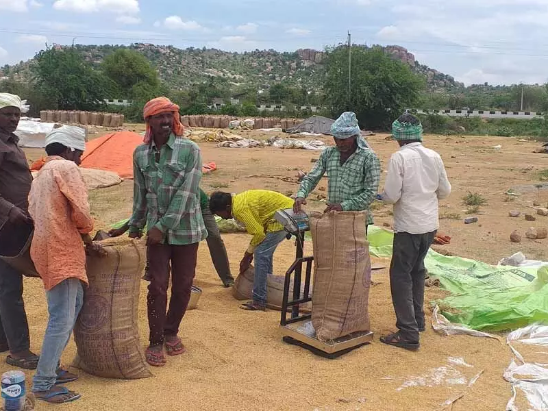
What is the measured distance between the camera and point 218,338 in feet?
13.2

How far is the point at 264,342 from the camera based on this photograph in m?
4.04

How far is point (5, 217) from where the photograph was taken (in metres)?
3.16

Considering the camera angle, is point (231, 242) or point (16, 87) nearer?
point (231, 242)

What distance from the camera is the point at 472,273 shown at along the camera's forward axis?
5.70m

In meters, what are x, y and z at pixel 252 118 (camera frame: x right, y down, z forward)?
(-1.13, -4.53, 30.87)

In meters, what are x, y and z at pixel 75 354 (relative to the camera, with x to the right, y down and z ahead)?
(-1.23, 0.92, 3.66)

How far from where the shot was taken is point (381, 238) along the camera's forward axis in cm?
686

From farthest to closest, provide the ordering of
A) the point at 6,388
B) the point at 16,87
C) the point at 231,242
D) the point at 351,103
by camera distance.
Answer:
the point at 16,87
the point at 351,103
the point at 231,242
the point at 6,388

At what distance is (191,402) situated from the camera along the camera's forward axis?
3105 mm

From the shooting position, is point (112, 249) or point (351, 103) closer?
point (112, 249)

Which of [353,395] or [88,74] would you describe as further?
[88,74]

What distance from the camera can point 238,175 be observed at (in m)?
13.4

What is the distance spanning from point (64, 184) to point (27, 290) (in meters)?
2.45

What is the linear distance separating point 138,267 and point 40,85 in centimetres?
3473

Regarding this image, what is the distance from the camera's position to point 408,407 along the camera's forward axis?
3181 mm

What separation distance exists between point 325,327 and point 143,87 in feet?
133

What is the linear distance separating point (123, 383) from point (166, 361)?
38cm

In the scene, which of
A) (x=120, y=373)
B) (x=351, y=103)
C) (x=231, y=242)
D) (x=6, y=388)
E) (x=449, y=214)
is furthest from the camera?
(x=351, y=103)

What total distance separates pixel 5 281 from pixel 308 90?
50.2 meters

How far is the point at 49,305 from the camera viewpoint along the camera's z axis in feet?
9.90

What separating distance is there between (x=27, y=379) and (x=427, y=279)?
3653mm

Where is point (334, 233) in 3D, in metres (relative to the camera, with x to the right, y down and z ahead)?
(0.39, 0.18, 3.84)
